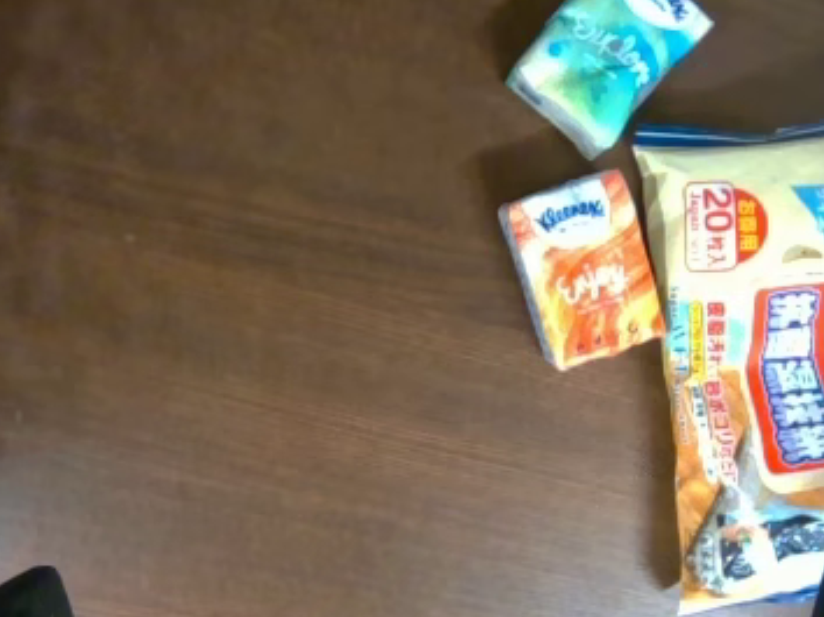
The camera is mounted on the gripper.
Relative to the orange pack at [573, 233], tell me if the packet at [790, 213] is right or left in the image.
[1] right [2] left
[1]
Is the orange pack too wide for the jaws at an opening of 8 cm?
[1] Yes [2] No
[2]
